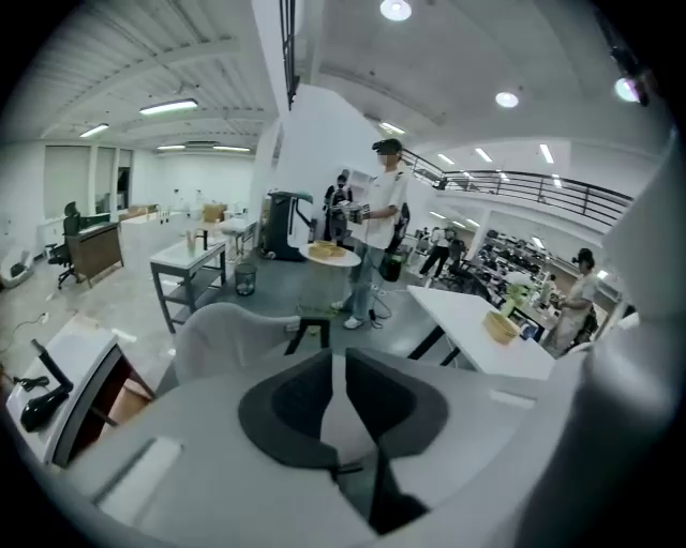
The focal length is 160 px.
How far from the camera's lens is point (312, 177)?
10.395ft

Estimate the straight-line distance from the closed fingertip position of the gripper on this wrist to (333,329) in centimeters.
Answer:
141.6

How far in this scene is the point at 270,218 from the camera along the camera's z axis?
2233 millimetres

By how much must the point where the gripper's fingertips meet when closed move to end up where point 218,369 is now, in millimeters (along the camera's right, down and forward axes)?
(-286, 172, 176)

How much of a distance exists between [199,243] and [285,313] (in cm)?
104.4

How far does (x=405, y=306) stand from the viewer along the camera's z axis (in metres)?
2.145

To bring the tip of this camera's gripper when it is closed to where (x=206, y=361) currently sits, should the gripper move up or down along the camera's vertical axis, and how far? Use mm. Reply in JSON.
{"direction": "down", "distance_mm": 136}

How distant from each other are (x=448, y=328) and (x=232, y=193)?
618.3cm

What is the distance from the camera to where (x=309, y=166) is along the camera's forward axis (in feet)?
10.055

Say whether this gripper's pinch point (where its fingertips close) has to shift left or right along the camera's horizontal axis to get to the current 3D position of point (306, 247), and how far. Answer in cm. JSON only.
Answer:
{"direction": "left", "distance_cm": 26.9}

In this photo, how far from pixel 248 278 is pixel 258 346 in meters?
1.241

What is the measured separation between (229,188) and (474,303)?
631.8 centimetres

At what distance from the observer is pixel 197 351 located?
24.5 centimetres

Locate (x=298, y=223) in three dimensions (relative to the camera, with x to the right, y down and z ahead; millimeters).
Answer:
(-637, -766, 2422)

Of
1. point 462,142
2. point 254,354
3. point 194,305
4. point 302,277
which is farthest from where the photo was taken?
point 462,142

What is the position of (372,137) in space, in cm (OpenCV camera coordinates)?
(77.2, -314.9, 308.8)

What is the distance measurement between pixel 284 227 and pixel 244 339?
220.4cm

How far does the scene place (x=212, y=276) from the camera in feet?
4.744

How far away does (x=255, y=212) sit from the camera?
2.498 metres

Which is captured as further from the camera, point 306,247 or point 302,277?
point 302,277

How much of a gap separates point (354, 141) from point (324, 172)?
102.7 centimetres

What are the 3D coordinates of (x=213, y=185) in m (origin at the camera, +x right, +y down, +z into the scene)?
(-4.069, -2.813, 4.092)

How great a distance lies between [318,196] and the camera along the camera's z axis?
3.358 meters

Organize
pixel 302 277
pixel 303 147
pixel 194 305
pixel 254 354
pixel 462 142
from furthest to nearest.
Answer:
pixel 462 142, pixel 303 147, pixel 302 277, pixel 194 305, pixel 254 354

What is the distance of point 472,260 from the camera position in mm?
4071

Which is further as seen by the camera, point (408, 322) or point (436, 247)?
point (436, 247)

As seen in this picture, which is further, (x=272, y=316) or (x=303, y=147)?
(x=303, y=147)
